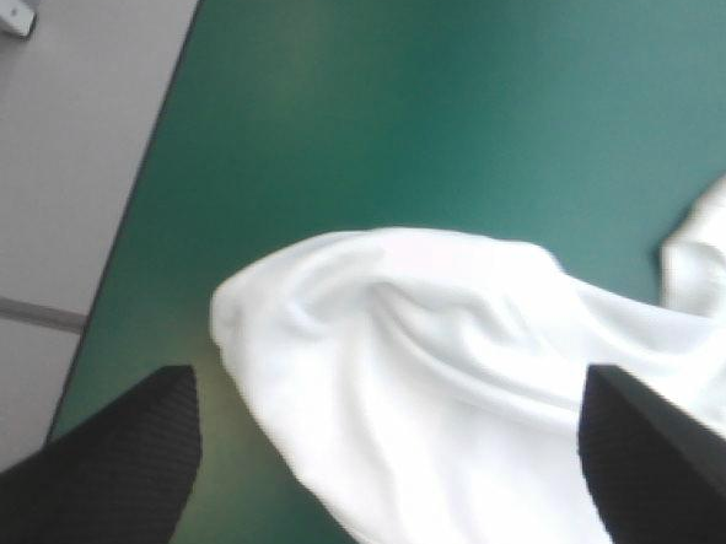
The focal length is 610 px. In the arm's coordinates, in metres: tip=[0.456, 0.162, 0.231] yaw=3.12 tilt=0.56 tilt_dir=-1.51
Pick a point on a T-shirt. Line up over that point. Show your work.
T-shirt: at (417, 377)
Spot straight below the gripper: (411, 384)
Gap right in the picture ~ 0.003 m
Gap up in the picture ~ 0.003 m
Picture right, in the arm's axes = (cos(yaw), sin(yaw)) = (cos(3.12), sin(3.12)) = (-1.000, 0.022)
Picture up, in the arm's axes = (-sin(yaw), cos(yaw)) = (-0.022, -1.000)
Move = gap right * picture right + gap up * picture up = 0.003 * (-1.000, 0.022) + 0.003 * (-0.022, -1.000) = (-0.003, -0.003) m
Target = tip + move = (0.456, 0.162) + (-0.003, -0.003) = (0.453, 0.159) m
Distance to move = sqrt((-0.003)**2 + (-0.003)**2) = 0.004 m
Lined up before the move (within 0.02 m)? 0.004 < 0.02, so yes
